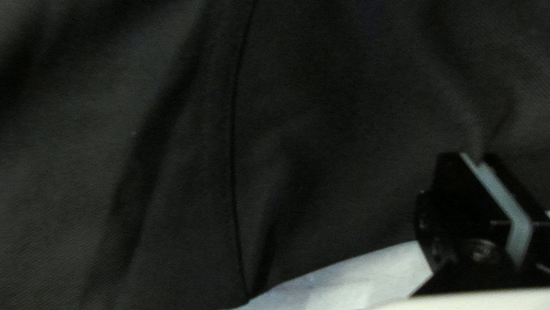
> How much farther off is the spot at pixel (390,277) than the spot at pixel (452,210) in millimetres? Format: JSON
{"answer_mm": 51}
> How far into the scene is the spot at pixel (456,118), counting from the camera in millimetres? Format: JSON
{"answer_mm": 162}
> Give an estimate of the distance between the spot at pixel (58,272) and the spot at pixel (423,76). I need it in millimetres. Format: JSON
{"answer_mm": 134}
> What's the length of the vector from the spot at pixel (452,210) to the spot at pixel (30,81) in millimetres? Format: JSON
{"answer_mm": 123}
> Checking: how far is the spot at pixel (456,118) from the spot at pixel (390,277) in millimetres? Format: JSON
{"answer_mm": 64}
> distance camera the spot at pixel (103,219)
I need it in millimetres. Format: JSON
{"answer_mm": 163}
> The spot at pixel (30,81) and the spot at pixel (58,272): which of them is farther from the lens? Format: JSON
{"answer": "spot at pixel (58,272)"}
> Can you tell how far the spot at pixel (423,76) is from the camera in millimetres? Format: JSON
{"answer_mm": 158}
